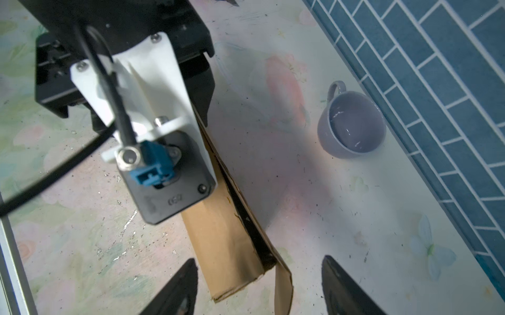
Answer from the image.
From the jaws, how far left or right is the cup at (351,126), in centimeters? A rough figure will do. right 21
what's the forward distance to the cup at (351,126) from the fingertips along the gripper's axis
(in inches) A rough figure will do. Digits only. 13
